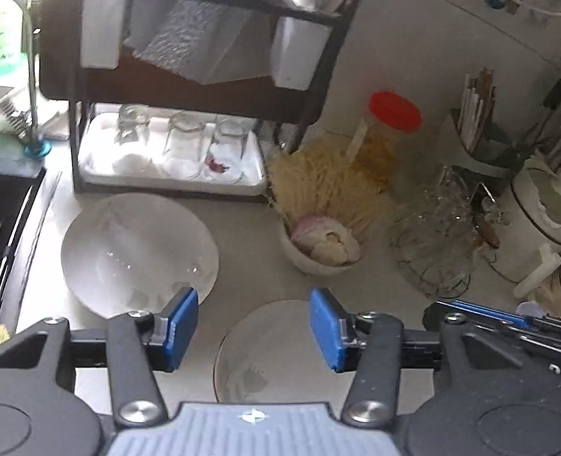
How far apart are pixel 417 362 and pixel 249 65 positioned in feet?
1.31

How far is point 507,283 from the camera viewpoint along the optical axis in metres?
0.65

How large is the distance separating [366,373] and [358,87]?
604mm

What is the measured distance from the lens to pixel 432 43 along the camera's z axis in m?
0.56

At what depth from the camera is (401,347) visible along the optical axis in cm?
8.9

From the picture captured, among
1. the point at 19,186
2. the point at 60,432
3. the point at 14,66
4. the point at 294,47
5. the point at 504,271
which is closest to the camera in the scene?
the point at 60,432

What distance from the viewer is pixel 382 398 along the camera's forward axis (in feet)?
0.22

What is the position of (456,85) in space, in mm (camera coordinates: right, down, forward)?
(325, -254, 623)

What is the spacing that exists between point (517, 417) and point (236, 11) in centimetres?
39.9

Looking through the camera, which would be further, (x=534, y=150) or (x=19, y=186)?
(x=534, y=150)

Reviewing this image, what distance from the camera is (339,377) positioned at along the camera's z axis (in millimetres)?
422

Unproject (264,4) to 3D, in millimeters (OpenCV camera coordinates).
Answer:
(-13, -224, 345)

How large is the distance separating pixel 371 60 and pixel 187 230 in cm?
39.2

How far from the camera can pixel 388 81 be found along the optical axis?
0.61m

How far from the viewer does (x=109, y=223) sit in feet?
1.47

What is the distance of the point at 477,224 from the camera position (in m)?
0.49

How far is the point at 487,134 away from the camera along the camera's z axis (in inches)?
26.38

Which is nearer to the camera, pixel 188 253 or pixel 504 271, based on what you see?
pixel 188 253

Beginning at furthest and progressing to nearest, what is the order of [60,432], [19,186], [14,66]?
[14,66] → [19,186] → [60,432]

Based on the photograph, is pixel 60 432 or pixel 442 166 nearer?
pixel 60 432

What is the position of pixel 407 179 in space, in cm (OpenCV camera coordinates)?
(22.7, -8.3, 66.4)

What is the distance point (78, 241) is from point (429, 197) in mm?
475

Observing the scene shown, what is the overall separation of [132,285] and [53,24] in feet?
1.11
